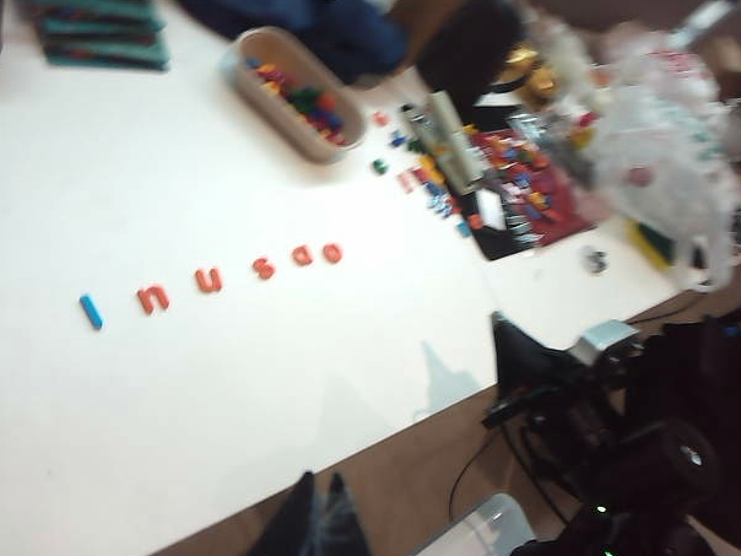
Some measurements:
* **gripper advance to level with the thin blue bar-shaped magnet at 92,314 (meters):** 0.328
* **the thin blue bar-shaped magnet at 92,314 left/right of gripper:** left
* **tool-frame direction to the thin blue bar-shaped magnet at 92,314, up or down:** down
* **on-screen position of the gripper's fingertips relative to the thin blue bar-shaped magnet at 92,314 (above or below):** below
